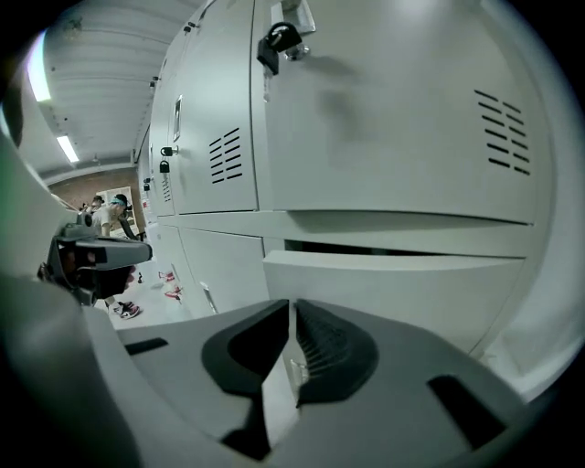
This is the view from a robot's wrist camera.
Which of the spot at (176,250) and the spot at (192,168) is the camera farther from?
The spot at (176,250)
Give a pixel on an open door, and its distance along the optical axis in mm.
(392,288), 91 mm
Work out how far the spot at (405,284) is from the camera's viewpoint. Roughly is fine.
87 mm
